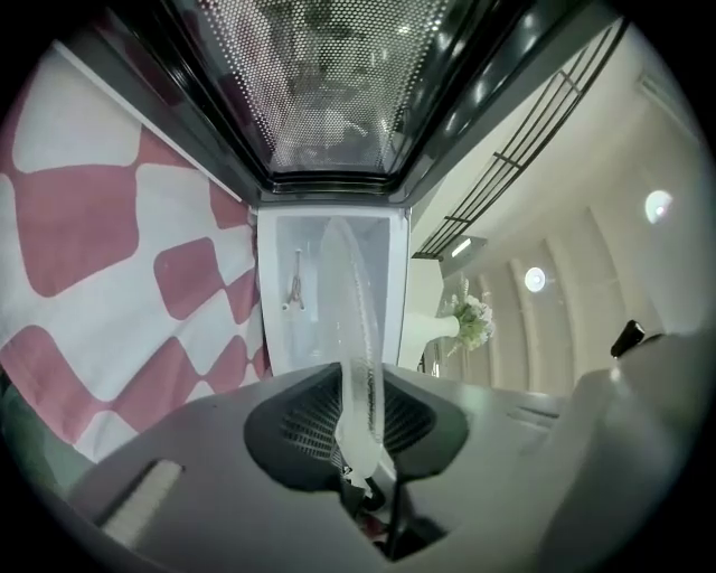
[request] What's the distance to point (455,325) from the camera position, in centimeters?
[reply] 40 centimeters
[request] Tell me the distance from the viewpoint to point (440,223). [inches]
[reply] 111 inches
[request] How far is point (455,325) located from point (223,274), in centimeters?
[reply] 49 centimeters
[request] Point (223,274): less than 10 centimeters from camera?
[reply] no
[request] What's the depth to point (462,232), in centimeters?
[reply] 327 centimeters
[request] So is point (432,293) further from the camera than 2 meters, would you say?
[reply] yes
